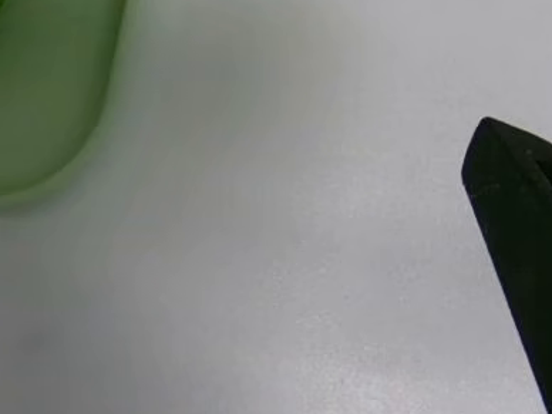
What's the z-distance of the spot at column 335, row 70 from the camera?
The spot at column 335, row 70 sits about 241 mm away.
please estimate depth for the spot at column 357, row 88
About 242 mm from the camera.
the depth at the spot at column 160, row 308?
It's 241 mm away.
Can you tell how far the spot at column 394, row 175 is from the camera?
Maybe 244 mm.
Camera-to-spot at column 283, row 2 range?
That's 238 mm.
